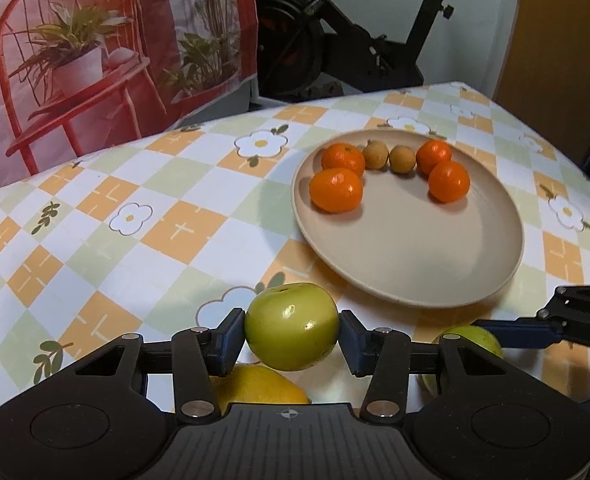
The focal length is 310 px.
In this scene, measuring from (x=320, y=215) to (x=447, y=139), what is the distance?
0.213m

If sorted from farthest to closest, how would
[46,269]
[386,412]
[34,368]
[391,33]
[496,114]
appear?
[391,33], [496,114], [46,269], [34,368], [386,412]

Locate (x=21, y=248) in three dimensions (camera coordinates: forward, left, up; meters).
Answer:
(0.232, 0.281, -0.008)

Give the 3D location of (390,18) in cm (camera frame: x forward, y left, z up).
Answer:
(102.9, -40.4, 92.2)

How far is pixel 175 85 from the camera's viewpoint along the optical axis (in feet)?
2.705

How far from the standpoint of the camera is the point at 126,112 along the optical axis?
0.710 meters

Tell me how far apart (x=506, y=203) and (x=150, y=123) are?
89.1 centimetres

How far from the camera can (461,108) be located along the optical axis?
15.48 inches

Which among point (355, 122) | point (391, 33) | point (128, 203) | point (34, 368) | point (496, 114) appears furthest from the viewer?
point (391, 33)

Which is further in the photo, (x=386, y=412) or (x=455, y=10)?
(x=455, y=10)

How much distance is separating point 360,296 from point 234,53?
1.071 metres

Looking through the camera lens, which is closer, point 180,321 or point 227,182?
point 180,321

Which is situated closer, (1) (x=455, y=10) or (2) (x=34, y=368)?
(2) (x=34, y=368)

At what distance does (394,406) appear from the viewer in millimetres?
62

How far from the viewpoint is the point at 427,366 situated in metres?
0.092

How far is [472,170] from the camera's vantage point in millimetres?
265

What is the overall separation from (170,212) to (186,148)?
0.331 ft

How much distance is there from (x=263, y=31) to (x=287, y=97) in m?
0.320

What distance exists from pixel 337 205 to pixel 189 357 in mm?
175

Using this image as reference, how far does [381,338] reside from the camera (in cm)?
10.6

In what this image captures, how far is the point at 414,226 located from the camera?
240mm

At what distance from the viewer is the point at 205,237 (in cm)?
24.1

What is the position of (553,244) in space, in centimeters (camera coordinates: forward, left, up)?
(22.9, -25.1, -0.3)
